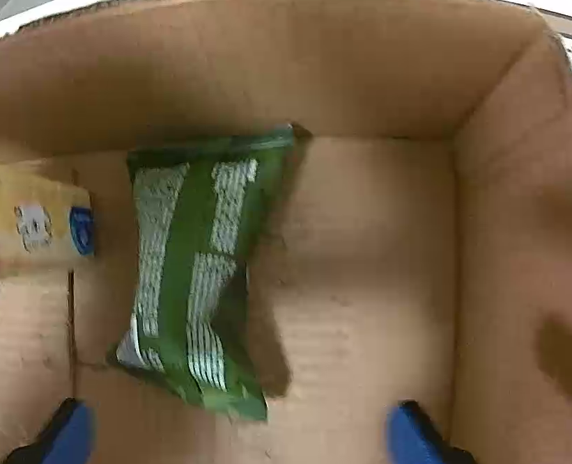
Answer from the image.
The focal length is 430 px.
Prompt: Quick one: the green packet at pixel (201, 269) or the spot at (153, 50), which is farther out from the camera?
(1) the spot at (153, 50)
(2) the green packet at pixel (201, 269)
Response: (2)

Prompt: Is the separation between the open cardboard box at pixel (506, 206) and the camera under 40 cm?
(1) Yes
(2) No
Response: (1)

Prompt: So how far away from us is the spot at (12, 371) in this picture?
(1) 19.9 cm
(2) 12.0 cm
Response: (1)

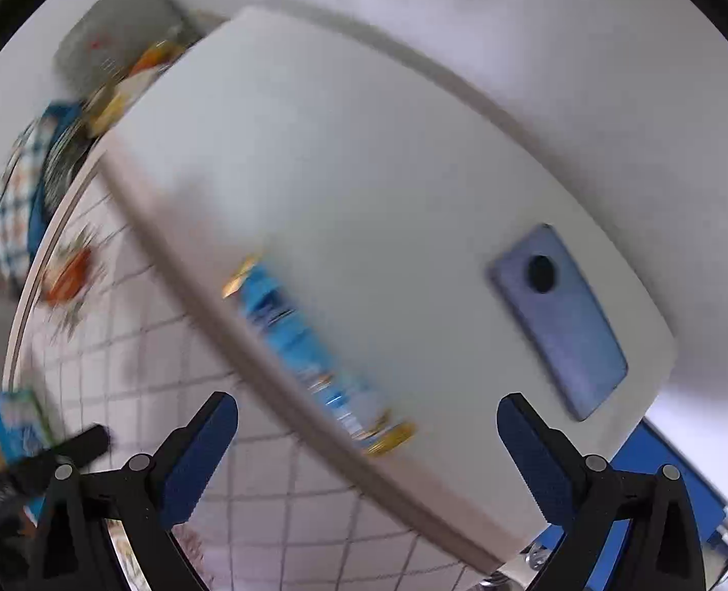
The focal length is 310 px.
Prompt: Quick one: the grey-blue phone at pixel (560, 316) or the spot at (186, 490), which is farther out from the camera?
(1) the spot at (186, 490)
(2) the grey-blue phone at pixel (560, 316)
Response: (2)

Prompt: Is the separation between the spot at (191, 219) and the camera under 10 cm?
(1) No
(2) Yes
Response: (1)

Prompt: So how far away from us is the spot at (277, 430) in this picture?
(1) 21.9 cm
(2) 2.1 cm
(3) 10.0 cm
(4) 4.6 cm
Response: (1)

